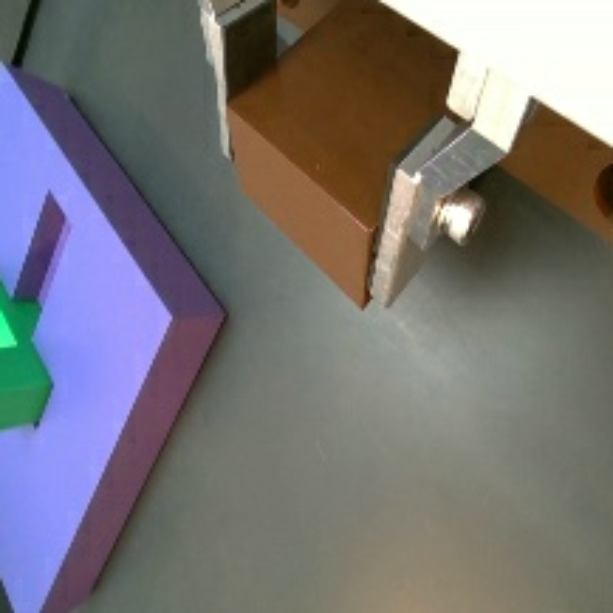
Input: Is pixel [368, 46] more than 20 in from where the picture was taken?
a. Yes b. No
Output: b
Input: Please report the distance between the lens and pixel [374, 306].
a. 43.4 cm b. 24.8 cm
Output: b
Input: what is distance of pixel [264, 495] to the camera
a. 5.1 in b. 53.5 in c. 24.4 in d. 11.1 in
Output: d
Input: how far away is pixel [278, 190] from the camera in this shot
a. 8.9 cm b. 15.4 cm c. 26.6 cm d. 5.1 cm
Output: b
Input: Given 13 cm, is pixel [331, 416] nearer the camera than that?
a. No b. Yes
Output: a
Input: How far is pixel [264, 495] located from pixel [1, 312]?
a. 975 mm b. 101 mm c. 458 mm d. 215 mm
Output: d
